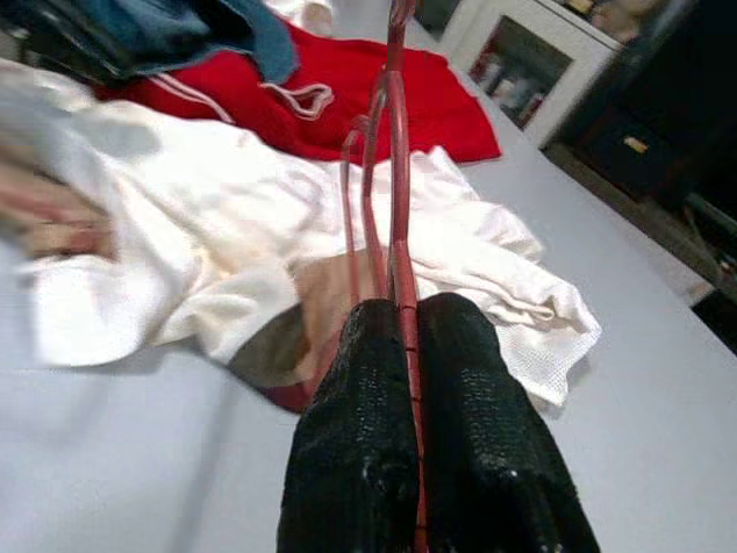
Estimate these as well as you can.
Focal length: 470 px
Looking at the spot at pixel (248, 100) and the spot at pixel (50, 192), what sits nearer the lens is the spot at pixel (50, 192).
Seen from the camera, the spot at pixel (77, 467) lies at a depth of 18.2 cm.
The estimated distance from the spot at pixel (274, 410) to the spot at pixel (27, 193) is 16.6 cm.
Out of the spot at pixel (27, 193) and the spot at pixel (623, 521), the one further from the camera is the spot at pixel (623, 521).
Relative to the camera, the spot at pixel (451, 316) sits at a depth of 8.5 cm.
